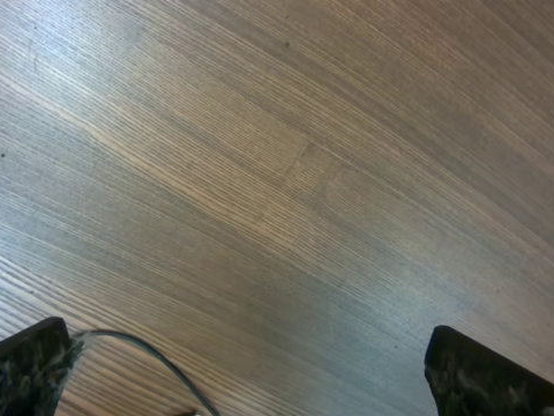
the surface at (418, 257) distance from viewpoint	38 cm
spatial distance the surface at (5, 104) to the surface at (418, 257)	39 cm
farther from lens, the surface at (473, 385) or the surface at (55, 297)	the surface at (55, 297)
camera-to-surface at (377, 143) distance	35 cm
